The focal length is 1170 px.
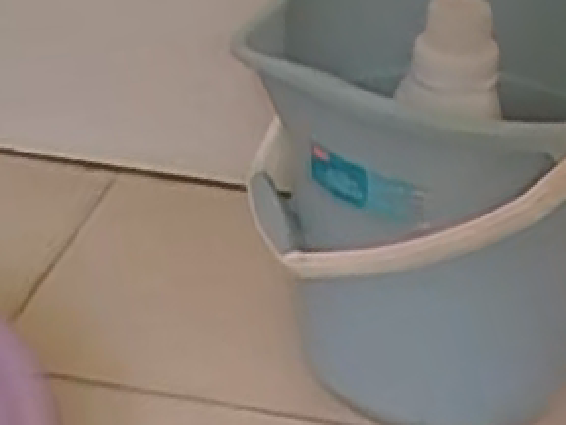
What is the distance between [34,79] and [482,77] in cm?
46.1

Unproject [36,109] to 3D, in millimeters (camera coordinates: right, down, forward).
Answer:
(-222, -93, 1070)

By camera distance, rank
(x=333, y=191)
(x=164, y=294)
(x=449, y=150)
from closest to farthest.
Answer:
(x=449, y=150), (x=333, y=191), (x=164, y=294)

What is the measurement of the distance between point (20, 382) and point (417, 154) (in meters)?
0.239

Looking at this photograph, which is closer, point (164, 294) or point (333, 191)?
point (333, 191)

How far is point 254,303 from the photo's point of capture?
34.66 inches

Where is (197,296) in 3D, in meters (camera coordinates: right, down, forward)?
(-0.064, 0.063, 0.881)

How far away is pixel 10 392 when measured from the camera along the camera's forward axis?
0.594 metres

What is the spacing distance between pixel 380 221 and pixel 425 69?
12.5 centimetres

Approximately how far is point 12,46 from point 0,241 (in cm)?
17.8

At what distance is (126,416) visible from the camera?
0.791 metres

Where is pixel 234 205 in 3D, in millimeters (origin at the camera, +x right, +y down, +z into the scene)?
(-42, -6, 1023)

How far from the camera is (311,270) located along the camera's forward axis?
2.348 ft

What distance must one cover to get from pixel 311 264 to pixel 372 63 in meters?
0.169

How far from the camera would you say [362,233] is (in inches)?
26.84

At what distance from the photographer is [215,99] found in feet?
3.152

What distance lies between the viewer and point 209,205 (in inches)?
40.40

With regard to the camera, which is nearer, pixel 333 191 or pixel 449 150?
pixel 449 150

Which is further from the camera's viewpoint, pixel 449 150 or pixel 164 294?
pixel 164 294

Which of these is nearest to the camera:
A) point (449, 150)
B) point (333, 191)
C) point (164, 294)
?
point (449, 150)

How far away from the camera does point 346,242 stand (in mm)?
697

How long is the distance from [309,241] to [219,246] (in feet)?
0.662

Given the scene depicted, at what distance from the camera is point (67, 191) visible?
1041 mm
